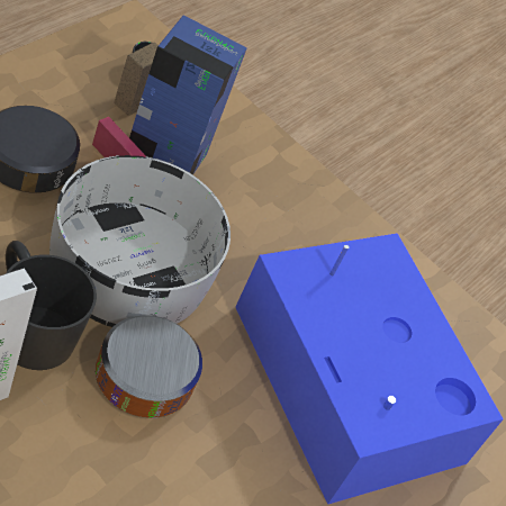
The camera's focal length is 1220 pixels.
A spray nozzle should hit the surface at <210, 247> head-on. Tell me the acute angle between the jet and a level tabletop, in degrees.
5°
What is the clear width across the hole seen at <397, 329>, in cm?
2.7 cm
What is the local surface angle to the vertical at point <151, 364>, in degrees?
90°
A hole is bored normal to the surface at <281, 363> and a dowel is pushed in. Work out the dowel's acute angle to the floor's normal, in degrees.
90°
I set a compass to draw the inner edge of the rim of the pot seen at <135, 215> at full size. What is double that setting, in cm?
14.8 cm
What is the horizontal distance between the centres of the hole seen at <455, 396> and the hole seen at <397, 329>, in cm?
7.7 cm
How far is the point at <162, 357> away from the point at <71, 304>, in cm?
9.1 cm
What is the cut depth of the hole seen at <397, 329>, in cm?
0.4 cm
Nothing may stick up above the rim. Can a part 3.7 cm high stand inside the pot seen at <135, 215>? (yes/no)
yes
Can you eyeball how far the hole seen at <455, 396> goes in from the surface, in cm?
1.1 cm
